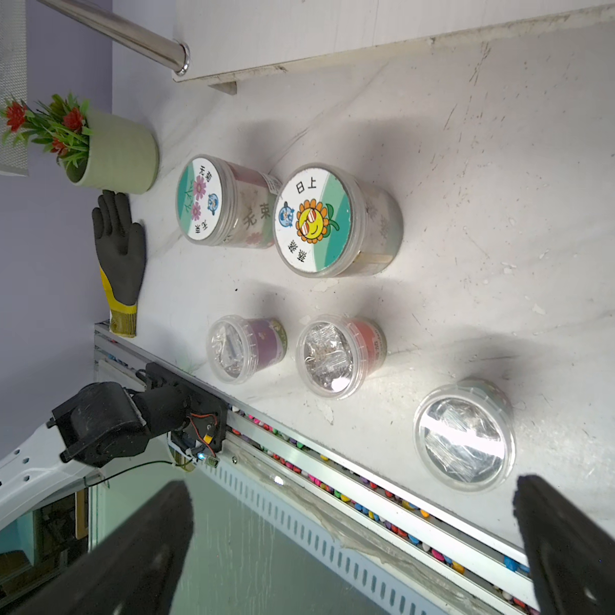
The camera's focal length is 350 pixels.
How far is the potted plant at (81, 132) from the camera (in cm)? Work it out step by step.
Real size ≈ 9.5 cm
Edge pixels: (64, 170), (92, 109)
Apparent size = √((92 - 64)² + (170 - 109)²) = 67 px
Depth = focal length × real size / apparent size = 350 × 9.5 / 67 = 49.6 cm
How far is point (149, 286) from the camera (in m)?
0.570
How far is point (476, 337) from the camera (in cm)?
29.2
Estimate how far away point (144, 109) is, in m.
0.546
